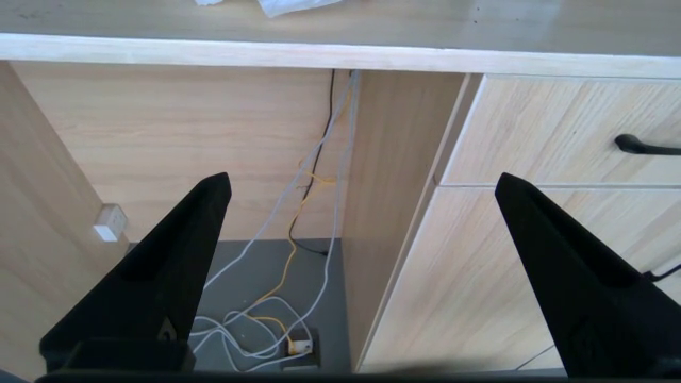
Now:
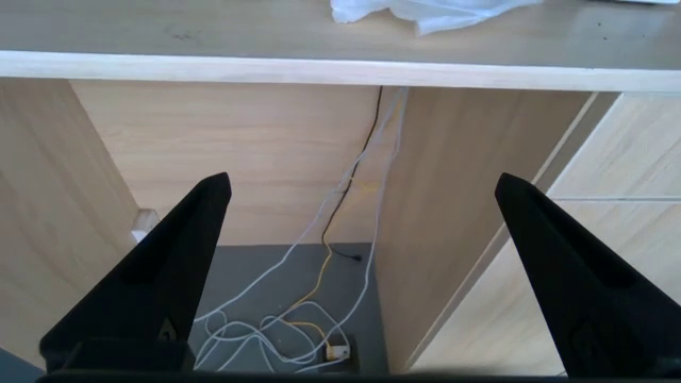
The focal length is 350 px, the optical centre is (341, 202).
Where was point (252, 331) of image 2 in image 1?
[215, 326]
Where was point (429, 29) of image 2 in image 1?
[276, 10]
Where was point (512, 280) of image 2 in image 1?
[436, 272]
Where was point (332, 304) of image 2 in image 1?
[295, 299]
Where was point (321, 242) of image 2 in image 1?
[289, 237]
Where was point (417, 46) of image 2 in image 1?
[270, 26]
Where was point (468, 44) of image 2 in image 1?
[326, 24]
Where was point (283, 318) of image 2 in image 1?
[247, 313]
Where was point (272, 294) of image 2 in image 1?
[238, 289]
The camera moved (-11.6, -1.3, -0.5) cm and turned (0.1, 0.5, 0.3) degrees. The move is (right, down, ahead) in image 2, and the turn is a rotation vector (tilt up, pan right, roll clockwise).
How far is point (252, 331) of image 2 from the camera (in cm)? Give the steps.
Same point in image 1: (215, 326)
Lens distortion: small
Corrected for the turn = (215, 326) rotated by (-0.1, -0.5, -0.3) degrees = (212, 328)
Parallax in x = 212 − 252 = -40 px
Pixels from centre = 212 − 341 = -129 px
Depth = (focal length × move right − pixels from centre × move ahead) / parallax = (350 × (-11.6) − (-129) × (-0.5)) / (-40) = (-4060 − 64.5) / (-40) = -4124.5 / (-40) = 103.1 cm
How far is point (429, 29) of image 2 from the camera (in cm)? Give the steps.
Same point in image 1: (276, 10)
Lens distortion: small
Corrected for the turn = (276, 10) rotated by (-0.1, -0.5, -0.3) degrees = (272, 11)
Parallax in x = 272 − 429 = -157 px
Pixels from centre = 272 − 341 = -69 px
Depth = (focal length × move right − pixels from centre × move ahead) / parallax = (350 × (-11.6) − (-69) × (-0.5)) / (-157) = (-4060 − 34.5) / (-157) = -4094.5 / (-157) = 26.1 cm
